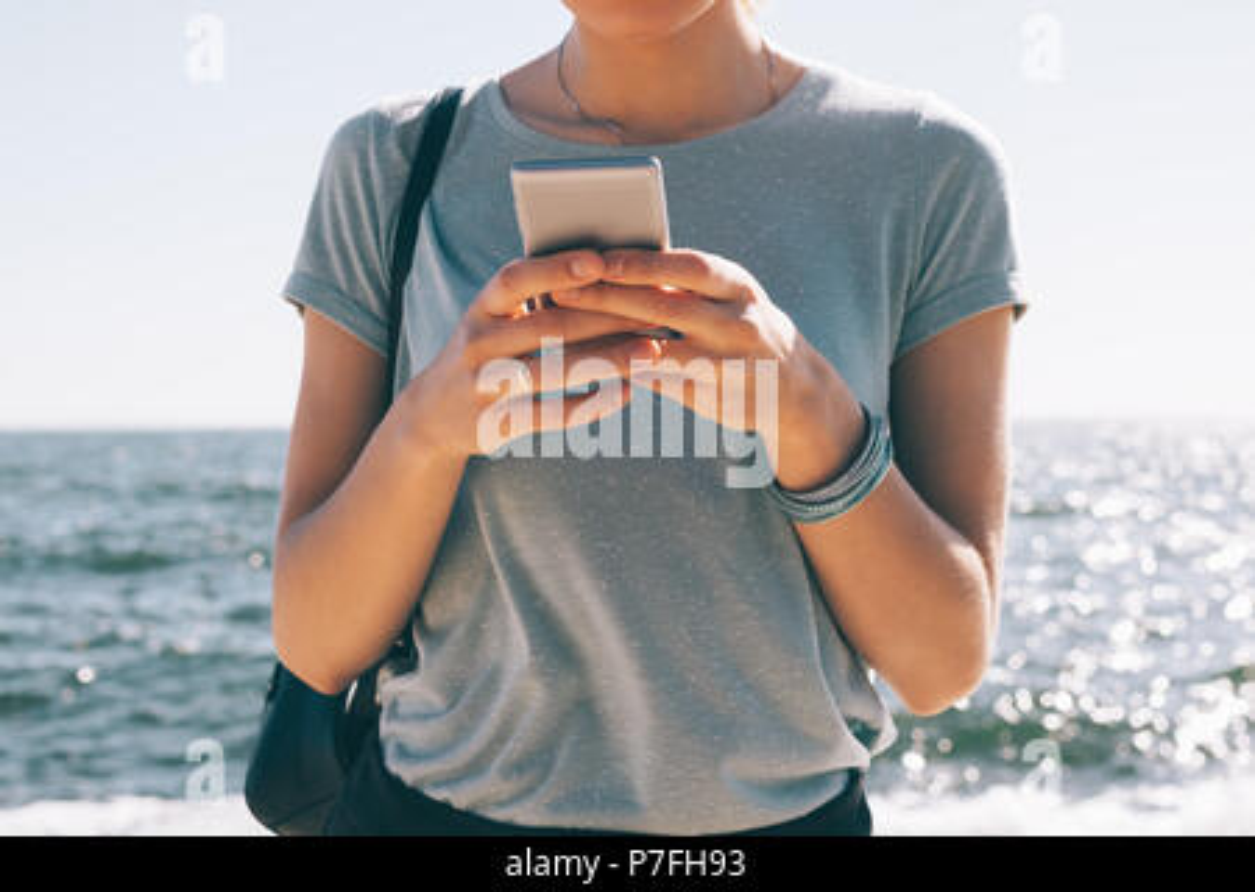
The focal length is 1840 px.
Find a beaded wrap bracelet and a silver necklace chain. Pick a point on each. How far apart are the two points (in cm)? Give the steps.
Beaded wrap bracelet: pixel (846, 480), depth: about 100.9 cm
Silver necklace chain: pixel (620, 126), depth: about 113.9 cm
Offset across the image: about 25.1 cm
Depth offset = 113.9 - 100.9 = 13.0 cm
Total distance = sqrt(offset across the image^2 + depth offset^2) = sqrt(25.1^2 + 13.0^2) = 28.3 cm
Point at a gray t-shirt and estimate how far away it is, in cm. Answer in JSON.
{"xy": [656, 547], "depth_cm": 104.3}
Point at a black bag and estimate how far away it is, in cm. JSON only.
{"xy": [297, 706], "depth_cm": 117.9}
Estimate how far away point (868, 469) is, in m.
1.011
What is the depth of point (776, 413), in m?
0.981
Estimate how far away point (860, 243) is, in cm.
108.7
